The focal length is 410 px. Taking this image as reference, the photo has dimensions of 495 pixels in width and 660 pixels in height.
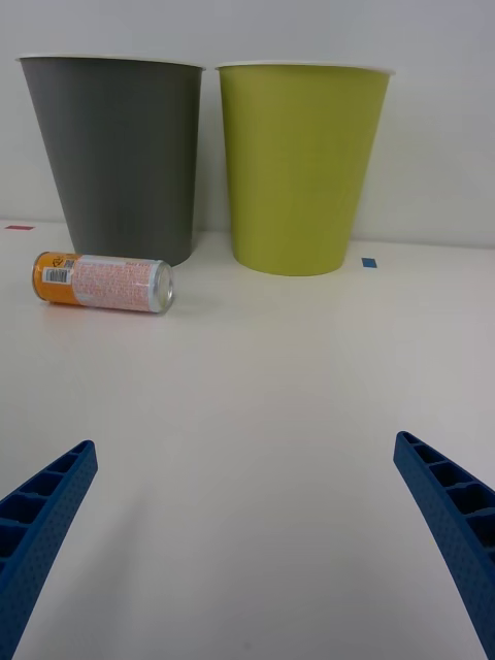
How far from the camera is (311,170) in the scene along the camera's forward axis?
1.468 ft

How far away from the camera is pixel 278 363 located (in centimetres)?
34.8

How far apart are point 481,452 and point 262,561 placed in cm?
16.6

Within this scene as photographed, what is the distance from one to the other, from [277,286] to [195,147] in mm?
204

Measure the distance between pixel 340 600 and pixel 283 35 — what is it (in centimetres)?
60.9

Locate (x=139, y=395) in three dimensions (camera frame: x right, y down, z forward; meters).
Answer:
(-0.080, 0.049, 0.305)

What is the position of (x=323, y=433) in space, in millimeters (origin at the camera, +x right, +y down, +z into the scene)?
(53, 70, 276)

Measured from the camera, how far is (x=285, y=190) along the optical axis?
18.17 inches

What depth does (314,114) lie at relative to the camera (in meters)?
0.413

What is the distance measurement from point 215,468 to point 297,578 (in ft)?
0.258

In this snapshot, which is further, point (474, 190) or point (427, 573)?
point (474, 190)

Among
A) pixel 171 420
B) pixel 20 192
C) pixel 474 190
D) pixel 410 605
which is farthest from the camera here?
pixel 20 192

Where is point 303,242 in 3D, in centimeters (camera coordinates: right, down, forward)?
(7.0, -10.8, 49.5)

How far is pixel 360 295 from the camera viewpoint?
0.475 meters

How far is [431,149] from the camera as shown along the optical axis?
578 mm

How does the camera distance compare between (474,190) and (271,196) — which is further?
(474,190)

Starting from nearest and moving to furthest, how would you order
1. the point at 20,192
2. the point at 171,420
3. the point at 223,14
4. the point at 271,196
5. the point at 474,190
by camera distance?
1. the point at 171,420
2. the point at 271,196
3. the point at 223,14
4. the point at 474,190
5. the point at 20,192

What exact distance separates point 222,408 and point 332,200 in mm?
300

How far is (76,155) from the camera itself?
1.423ft

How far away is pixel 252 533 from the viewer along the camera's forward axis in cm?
21.2

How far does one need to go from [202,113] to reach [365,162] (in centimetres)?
25.8

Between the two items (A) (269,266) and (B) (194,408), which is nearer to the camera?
(B) (194,408)

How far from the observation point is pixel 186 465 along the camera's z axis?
0.816ft
